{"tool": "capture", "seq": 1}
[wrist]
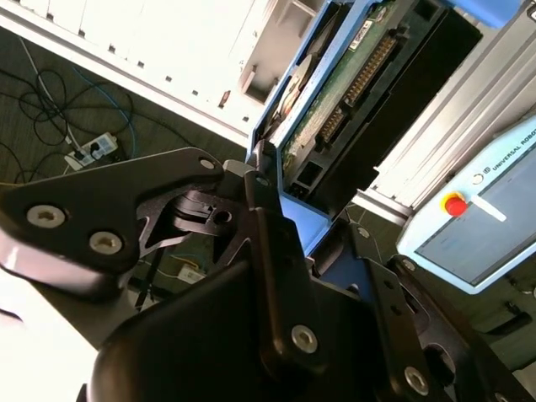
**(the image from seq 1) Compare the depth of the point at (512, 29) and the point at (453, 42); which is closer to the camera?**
point at (453, 42)

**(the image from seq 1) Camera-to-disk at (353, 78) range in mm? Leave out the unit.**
120

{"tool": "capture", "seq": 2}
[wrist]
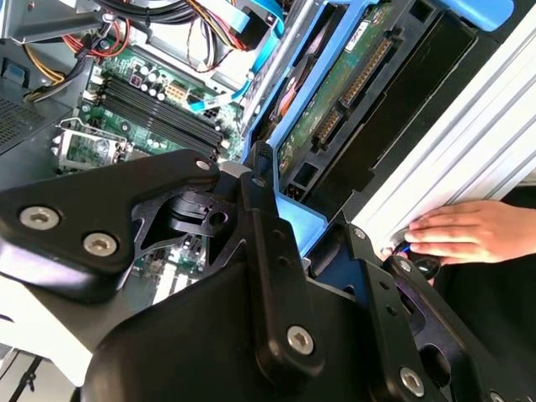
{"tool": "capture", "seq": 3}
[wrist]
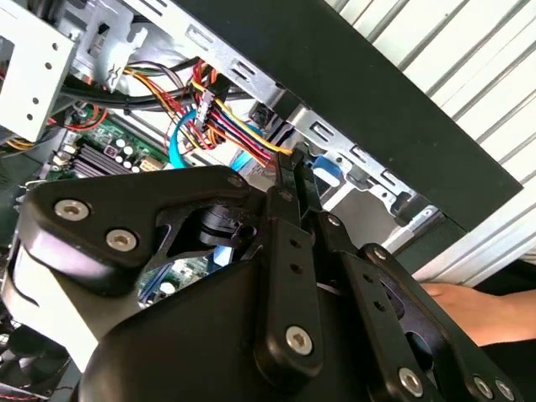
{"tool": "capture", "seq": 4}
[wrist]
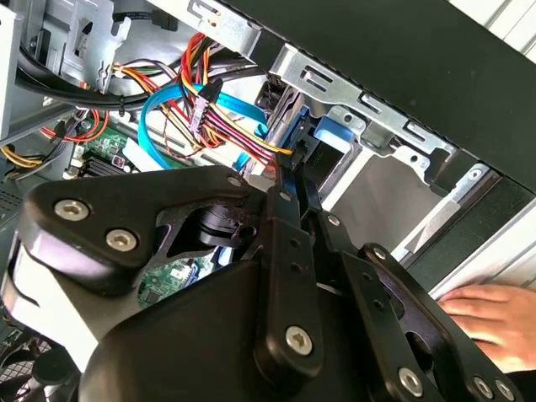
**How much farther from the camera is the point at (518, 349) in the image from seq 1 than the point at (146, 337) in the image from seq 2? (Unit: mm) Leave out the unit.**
2014

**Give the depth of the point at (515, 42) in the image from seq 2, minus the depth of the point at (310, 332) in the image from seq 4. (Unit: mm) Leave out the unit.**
277

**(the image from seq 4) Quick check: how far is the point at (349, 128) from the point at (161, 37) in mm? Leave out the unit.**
207

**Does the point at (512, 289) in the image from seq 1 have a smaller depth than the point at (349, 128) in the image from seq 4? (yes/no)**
No

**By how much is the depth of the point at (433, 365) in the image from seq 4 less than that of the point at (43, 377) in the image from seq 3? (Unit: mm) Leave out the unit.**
235

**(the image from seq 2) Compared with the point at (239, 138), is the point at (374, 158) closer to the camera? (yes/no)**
Yes

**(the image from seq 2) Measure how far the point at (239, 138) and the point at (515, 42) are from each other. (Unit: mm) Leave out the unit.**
308

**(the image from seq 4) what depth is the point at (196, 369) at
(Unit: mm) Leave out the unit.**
57

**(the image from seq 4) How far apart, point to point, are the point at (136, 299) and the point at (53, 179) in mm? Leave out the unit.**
339

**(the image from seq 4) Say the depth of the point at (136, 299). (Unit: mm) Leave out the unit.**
72

